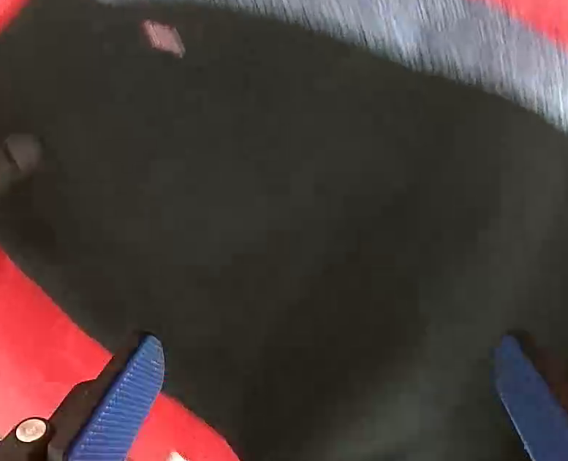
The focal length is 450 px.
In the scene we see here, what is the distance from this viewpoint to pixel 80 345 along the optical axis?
223 mm

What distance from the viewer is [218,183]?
19.0 centimetres

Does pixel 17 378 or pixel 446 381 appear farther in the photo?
pixel 17 378

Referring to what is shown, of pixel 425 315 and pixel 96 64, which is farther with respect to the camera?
pixel 96 64

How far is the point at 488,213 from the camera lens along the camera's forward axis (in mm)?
156

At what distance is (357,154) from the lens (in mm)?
176

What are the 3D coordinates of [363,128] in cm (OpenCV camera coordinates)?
(3.2, -4.1, 17.7)

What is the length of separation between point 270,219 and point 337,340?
54 mm

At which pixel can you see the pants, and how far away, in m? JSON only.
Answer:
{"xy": [338, 191], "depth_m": 0.176}

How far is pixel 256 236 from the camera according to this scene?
0.598 ft

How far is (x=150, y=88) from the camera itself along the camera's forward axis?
0.206 metres

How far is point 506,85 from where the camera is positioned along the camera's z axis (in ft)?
0.523

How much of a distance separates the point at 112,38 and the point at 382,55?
14.4 centimetres

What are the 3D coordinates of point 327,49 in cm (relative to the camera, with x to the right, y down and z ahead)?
(1.8, -7.8, 18.5)

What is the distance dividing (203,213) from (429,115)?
10.1cm

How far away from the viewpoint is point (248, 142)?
0.190 m

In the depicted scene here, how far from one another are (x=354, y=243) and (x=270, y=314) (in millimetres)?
43
